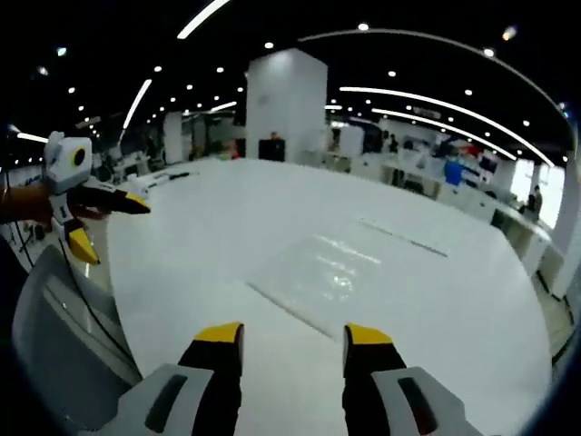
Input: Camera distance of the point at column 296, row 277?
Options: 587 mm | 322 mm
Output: 322 mm
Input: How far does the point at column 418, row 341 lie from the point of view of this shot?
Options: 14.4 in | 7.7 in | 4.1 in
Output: 7.7 in
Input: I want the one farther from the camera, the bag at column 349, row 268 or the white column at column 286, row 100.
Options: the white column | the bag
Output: the white column
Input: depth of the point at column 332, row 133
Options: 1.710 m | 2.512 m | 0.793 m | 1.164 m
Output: 2.512 m
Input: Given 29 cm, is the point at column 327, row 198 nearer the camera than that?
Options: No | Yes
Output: No
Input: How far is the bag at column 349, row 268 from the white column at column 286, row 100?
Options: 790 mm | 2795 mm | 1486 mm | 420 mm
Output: 2795 mm
